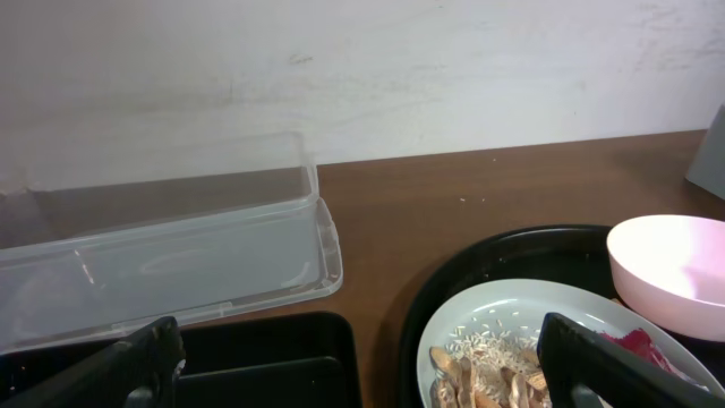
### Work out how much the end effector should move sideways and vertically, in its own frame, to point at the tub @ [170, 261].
16.0cm to the left, then 10.4cm down.

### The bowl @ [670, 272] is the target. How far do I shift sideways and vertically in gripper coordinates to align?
28.5cm to the right, then 13.1cm down.

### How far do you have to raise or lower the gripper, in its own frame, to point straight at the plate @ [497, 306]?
13.1cm down.

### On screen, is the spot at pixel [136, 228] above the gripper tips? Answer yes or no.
Yes.

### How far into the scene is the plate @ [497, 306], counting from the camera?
29.5cm.

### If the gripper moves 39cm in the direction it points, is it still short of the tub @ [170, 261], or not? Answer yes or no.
No.

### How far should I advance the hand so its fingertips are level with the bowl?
20.5cm.

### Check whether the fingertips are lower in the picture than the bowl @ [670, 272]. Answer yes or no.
Yes.

